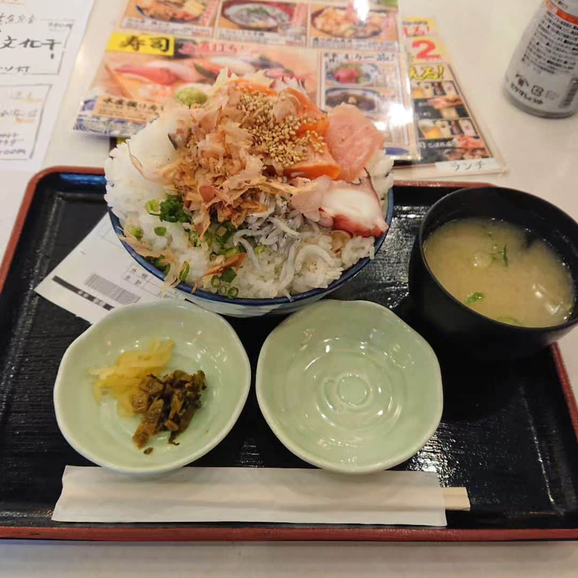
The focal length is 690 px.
**Of the rice bowl of seafood at (x=252, y=196) and the printed receipt at (x=101, y=277), which lies nearer to the camera? Reply in plain English.**
In this photo, of the rice bowl of seafood at (x=252, y=196) and the printed receipt at (x=101, y=277), the one closer to the camera is the rice bowl of seafood.

**camera to the blue and white ceramic bowl at (x=257, y=304) distance pls
Reply in plain English.**
The blue and white ceramic bowl at (x=257, y=304) is at a depth of 365 millimeters.

**How much is the width of the tuna slice at (x=352, y=140)? Reply in plain English.**
The estimated width of the tuna slice at (x=352, y=140) is 32 millimeters.

**What is the Euclidean distance between the small green plate at (x=188, y=356) and the printed receipt at (x=101, y=277)? Reply in plain English.**
Taking depth into account, the small green plate at (x=188, y=356) and the printed receipt at (x=101, y=277) are 80 millimeters apart.

**Tell me how wide the empty green dish at (x=349, y=387) is. Reply in plain English.**
In reality, the empty green dish at (x=349, y=387) is 95 millimeters wide.

